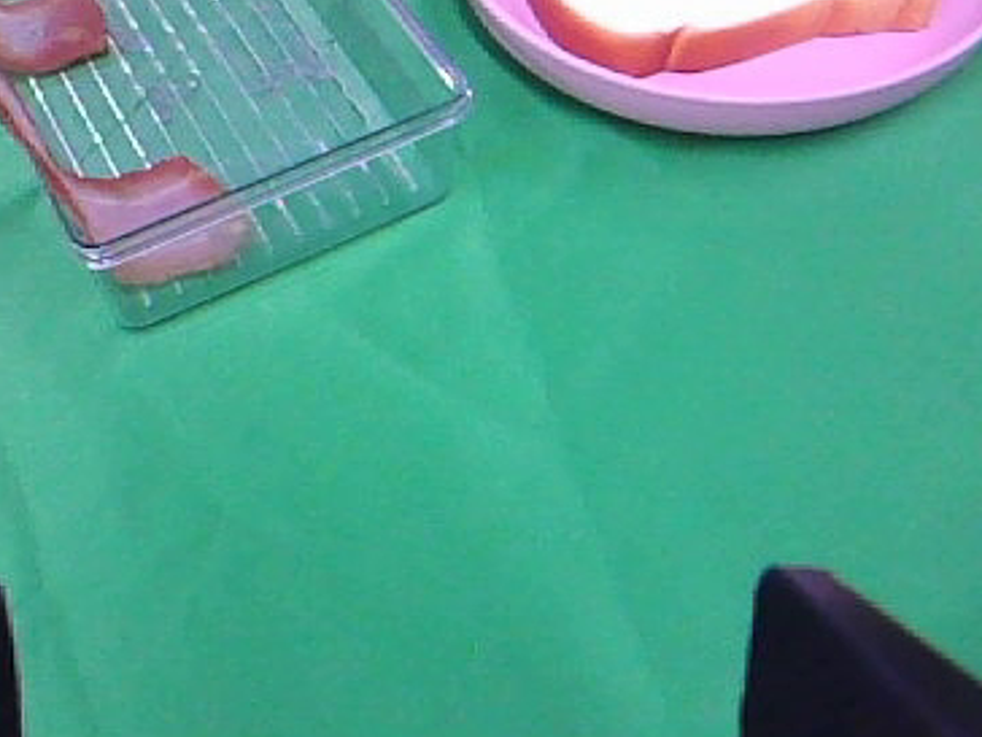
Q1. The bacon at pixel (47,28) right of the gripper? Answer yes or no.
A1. no

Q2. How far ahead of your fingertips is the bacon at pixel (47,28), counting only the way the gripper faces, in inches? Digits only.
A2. 16.2

